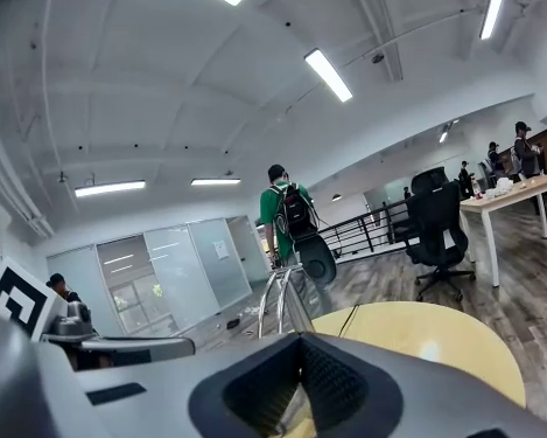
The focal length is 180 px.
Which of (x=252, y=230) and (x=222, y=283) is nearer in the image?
(x=222, y=283)

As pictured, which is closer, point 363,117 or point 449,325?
point 449,325

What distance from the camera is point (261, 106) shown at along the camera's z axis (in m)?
3.508

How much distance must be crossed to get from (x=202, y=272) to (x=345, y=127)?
192.52 inches

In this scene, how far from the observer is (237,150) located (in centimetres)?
470.7

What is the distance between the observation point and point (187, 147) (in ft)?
12.803

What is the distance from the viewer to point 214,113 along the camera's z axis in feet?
10.814

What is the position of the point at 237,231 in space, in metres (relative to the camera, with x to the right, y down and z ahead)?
(-1.147, 0.392, 5.583)

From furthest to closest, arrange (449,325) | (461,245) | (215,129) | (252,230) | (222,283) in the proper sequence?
1. (252,230)
2. (222,283)
3. (215,129)
4. (461,245)
5. (449,325)

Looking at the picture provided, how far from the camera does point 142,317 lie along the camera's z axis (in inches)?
121.87

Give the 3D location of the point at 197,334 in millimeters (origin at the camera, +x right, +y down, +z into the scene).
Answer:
(-1537, 2155, 2880)

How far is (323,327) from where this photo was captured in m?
0.467

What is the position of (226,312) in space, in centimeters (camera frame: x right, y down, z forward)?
(-115.2, 214.9, 376.5)

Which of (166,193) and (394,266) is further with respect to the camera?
(166,193)

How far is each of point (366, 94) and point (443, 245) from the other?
3773 mm

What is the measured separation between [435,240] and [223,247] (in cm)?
475.1

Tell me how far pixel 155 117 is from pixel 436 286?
190.37 inches

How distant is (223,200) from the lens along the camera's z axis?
5.413m

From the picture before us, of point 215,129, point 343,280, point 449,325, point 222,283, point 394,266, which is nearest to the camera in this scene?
point 449,325

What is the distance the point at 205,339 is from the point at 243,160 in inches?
179.46

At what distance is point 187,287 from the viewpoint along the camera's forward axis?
389.2 centimetres

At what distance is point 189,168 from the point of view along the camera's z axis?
4404mm

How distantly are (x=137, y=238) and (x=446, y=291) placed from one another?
17.887ft
